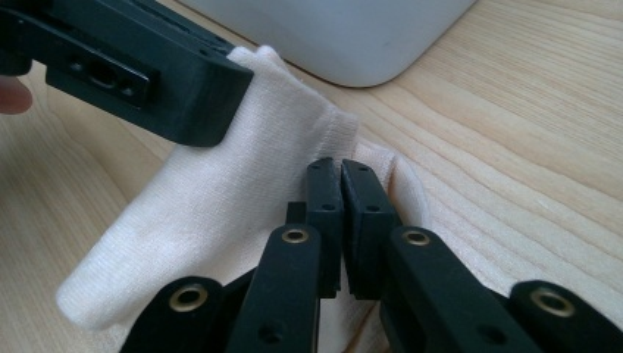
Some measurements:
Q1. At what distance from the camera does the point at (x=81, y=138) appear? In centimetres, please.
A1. 15.6 cm, roughly.

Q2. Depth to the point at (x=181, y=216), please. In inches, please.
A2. 3.3 in.

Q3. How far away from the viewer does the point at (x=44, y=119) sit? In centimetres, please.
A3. Around 16.5 cm.

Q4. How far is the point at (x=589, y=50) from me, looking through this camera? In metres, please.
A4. Estimated at 0.151 m.

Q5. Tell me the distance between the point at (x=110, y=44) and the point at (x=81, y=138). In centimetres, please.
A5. My estimate is 11.5 cm.

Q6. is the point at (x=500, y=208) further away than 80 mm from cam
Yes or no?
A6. yes

